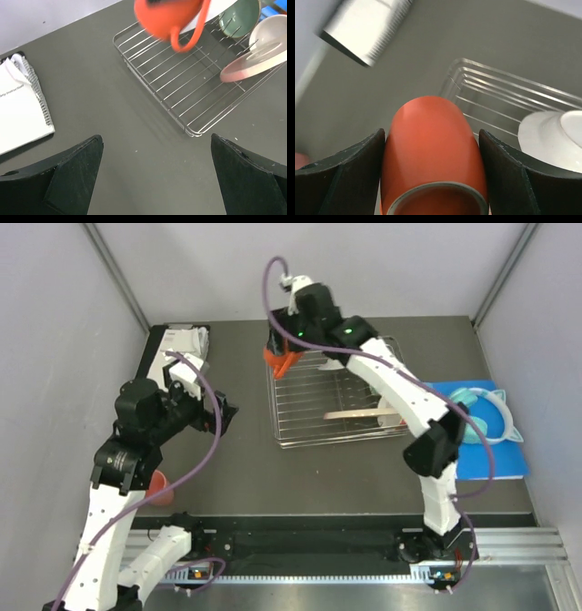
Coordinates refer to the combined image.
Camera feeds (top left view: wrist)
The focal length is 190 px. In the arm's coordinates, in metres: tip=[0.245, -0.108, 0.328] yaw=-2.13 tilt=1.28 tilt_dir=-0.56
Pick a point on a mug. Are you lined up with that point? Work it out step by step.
Mug: pixel (166, 17)
Where the gripper would land if lowered vertically: (159, 175)
Error right in the image: about 0.014 m
Error up in the image: about 0.172 m
Image right, in the arm's axes = (cos(yaw), sin(yaw)) = (cos(-2.13), sin(-2.13)) = (-0.531, -0.848)
Image up, in the arm's axes = (-sin(yaw), cos(yaw)) = (0.848, -0.531)
Move = error right * image right + error up * image up = 0.014 * (-0.531, -0.848) + 0.172 * (0.848, -0.531) = (0.138, -0.103) m
New position = tip + move = (0.245, -0.108) + (0.138, -0.103) = (0.383, -0.211) m
Distance to move = sqrt(0.138^2 + (-0.103)^2) = 0.172 m
Lined up (within 0.02 m)? 0.172 >= 0.02, so no
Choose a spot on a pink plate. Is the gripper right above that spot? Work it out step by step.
Pink plate: pixel (259, 64)
Where the gripper would land if lowered vertically: (159, 175)
Error right in the image: about 0.188 m
Error up in the image: about 0.179 m
Image right, in the arm's axes = (cos(yaw), sin(yaw)) = (cos(-2.13), sin(-2.13)) = (-0.531, -0.848)
Image up, in the arm's axes = (-sin(yaw), cos(yaw)) = (0.848, -0.531)
Move = error right * image right + error up * image up = 0.188 * (-0.531, -0.848) + 0.179 * (0.848, -0.531) = (0.052, -0.254) m
New position = tip + move = (0.245, -0.108) + (0.052, -0.254) = (0.297, -0.362) m
Distance to move = sqrt(0.052^2 + (-0.254)^2) = 0.259 m
Lined up (within 0.02 m)? 0.259 >= 0.02, so no
